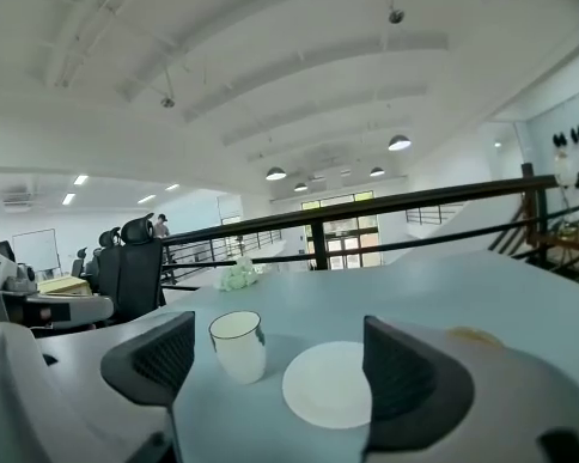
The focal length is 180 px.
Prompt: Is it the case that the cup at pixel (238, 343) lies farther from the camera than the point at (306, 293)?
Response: no

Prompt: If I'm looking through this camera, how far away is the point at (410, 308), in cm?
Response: around 35.2 centimetres

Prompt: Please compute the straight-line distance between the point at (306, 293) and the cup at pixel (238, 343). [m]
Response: around 0.360 metres

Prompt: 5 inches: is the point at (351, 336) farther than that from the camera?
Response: yes

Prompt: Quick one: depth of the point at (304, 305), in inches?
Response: around 18.3 inches

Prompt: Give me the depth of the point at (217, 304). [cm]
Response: around 52.9 centimetres

